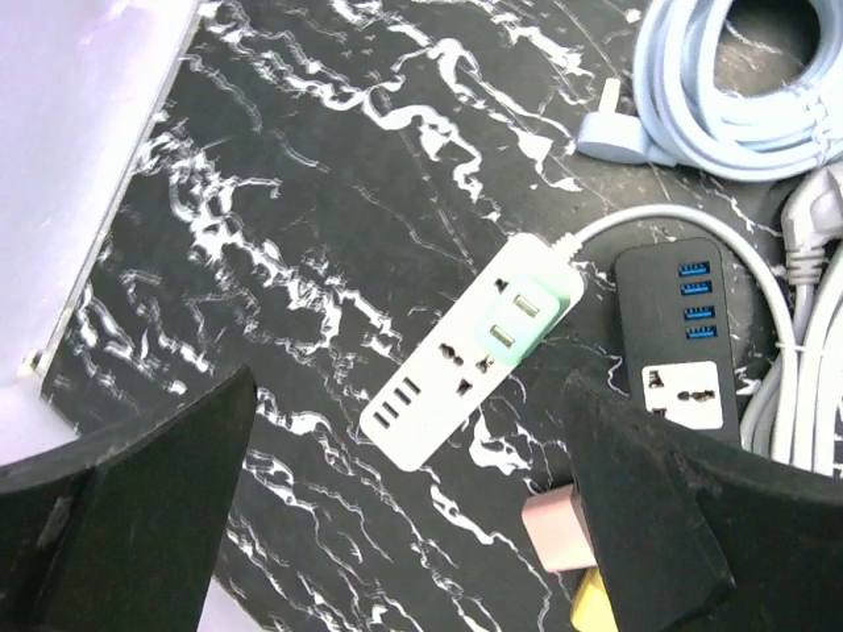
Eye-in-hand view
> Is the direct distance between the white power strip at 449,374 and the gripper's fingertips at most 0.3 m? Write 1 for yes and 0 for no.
1
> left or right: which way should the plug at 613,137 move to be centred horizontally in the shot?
left
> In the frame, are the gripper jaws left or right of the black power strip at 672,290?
left
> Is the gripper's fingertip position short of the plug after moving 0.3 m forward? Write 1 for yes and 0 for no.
0
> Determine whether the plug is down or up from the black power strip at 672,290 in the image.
up
